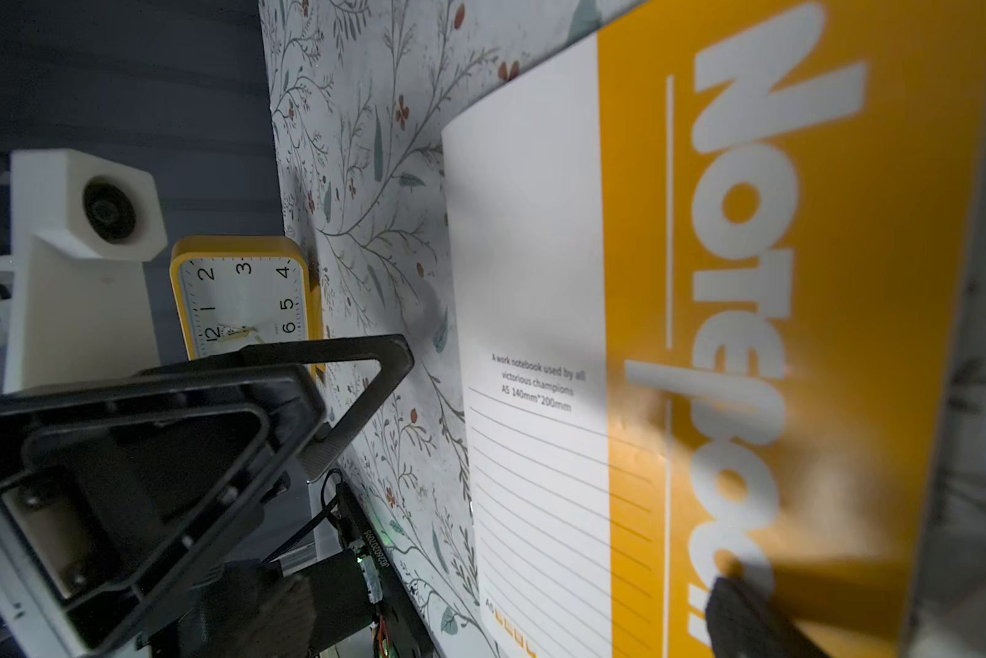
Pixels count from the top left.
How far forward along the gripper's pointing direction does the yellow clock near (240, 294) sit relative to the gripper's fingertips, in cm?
27.4

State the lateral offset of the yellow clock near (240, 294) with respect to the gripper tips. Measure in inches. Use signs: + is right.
-9.2

